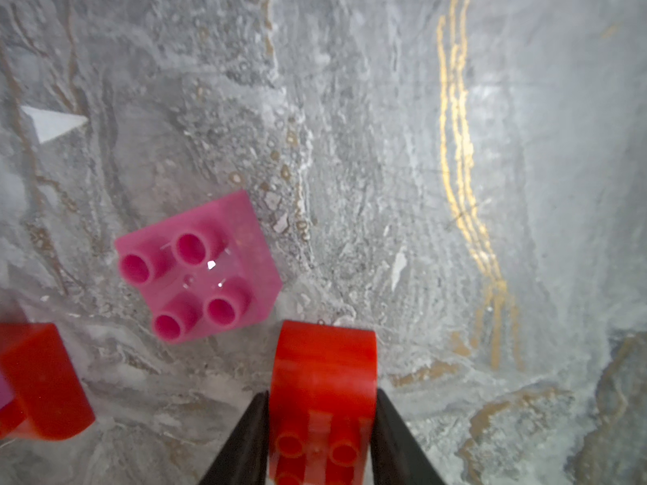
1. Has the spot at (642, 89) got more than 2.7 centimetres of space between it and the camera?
yep
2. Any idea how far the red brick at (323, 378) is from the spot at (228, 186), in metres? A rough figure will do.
Straight line: 0.06 metres.
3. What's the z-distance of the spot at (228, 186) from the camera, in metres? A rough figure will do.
0.08 metres, roughly.
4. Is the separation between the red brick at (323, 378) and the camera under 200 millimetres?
yep
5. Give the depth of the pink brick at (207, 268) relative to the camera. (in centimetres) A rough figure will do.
7 centimetres.
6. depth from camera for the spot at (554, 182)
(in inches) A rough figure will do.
Close to 3 inches.
